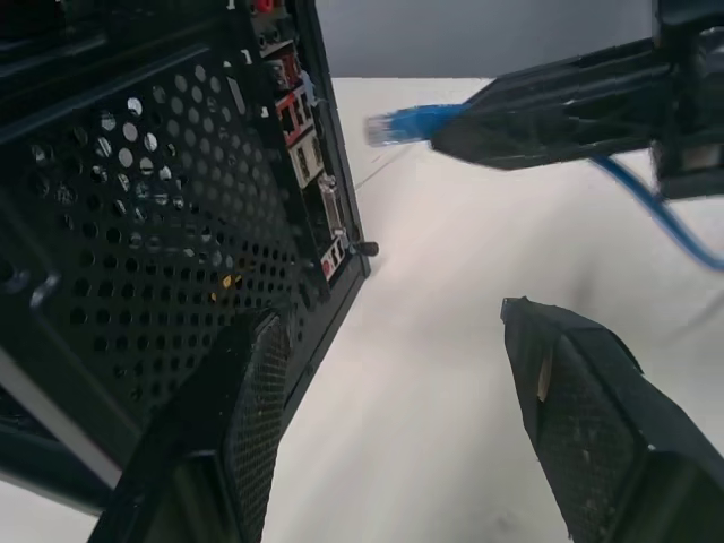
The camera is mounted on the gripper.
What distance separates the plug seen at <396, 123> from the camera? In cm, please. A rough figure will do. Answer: 17 centimetres
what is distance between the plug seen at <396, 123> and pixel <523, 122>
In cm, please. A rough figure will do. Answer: 5 centimetres
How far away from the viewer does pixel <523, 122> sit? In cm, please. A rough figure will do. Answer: 13 centimetres
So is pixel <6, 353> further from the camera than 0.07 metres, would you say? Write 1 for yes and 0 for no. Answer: 1
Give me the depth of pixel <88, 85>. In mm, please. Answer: 115 millimetres
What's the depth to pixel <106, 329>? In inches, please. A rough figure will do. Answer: 5 inches
